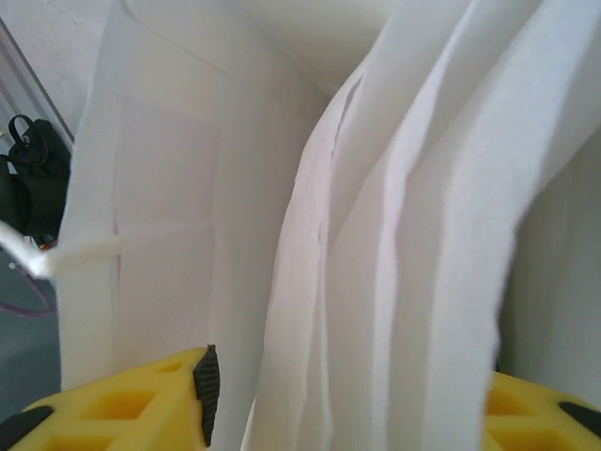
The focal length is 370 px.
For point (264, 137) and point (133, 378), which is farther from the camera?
point (264, 137)

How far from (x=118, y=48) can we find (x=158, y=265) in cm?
4.9

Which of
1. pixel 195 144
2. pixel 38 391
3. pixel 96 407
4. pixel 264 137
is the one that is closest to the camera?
pixel 96 407

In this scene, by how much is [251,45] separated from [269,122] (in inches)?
1.10

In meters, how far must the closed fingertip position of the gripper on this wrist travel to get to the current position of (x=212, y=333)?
0.038

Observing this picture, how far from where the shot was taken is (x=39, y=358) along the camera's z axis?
44.6 cm

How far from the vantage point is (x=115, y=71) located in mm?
71

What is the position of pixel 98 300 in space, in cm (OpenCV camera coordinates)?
(-4.2, 1.5, 7.7)

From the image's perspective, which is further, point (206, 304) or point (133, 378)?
point (206, 304)

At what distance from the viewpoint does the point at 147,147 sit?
0.269 ft

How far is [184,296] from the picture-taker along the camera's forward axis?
103mm

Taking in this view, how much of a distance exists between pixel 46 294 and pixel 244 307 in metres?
0.413

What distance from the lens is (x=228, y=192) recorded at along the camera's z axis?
0.380 feet

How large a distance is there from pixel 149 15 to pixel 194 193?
4.3cm

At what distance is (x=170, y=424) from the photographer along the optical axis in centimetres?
6.3

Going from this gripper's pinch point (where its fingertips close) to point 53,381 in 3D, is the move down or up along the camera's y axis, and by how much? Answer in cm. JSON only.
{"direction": "down", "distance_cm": 15.2}

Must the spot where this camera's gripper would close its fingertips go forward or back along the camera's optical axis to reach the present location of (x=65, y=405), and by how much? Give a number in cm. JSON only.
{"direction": "back", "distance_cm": 2.9}

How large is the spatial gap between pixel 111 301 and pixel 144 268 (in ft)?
0.035

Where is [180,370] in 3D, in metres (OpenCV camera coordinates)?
(-0.024, 0.030, 0.077)

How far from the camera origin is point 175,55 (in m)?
0.083

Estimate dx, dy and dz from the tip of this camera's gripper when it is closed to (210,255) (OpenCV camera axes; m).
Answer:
(-0.027, -0.026, 0.020)

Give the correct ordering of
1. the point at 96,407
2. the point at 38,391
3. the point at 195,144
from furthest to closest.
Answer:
the point at 38,391 > the point at 195,144 > the point at 96,407

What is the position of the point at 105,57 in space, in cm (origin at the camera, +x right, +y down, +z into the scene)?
(-3.5, -3.1, 6.8)

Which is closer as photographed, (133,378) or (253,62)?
(133,378)

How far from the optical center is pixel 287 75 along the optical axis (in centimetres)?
13.4

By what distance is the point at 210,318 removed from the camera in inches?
4.60

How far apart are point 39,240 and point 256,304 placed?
35.4 centimetres
